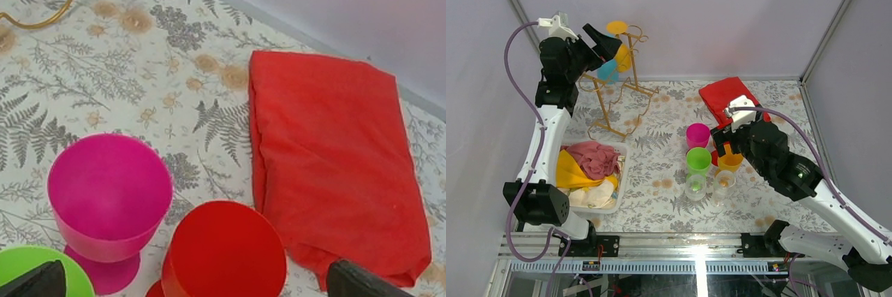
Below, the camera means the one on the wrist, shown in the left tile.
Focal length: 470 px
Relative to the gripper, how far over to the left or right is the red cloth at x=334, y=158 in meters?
right: 0.153 meters
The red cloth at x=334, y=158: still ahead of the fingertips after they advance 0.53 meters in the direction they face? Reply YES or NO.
NO
